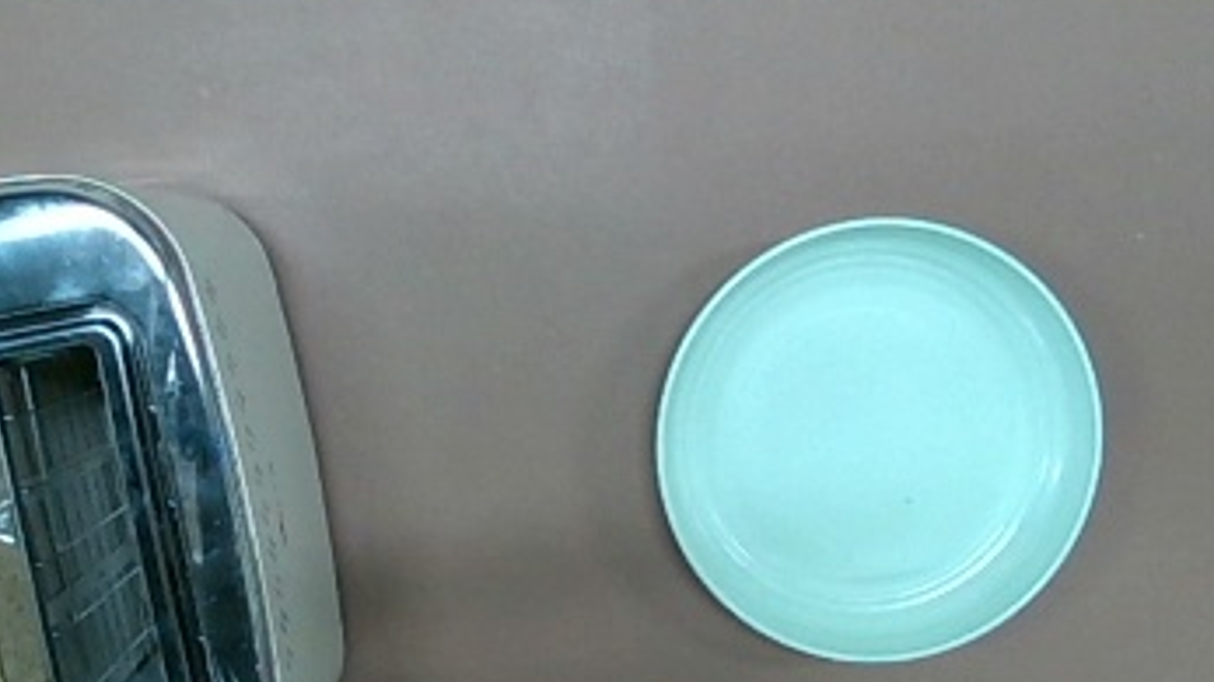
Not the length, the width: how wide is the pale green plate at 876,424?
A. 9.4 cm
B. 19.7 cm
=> B
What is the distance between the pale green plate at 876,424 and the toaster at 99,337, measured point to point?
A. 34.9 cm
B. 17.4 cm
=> A
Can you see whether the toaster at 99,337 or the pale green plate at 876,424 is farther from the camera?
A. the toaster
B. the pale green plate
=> B
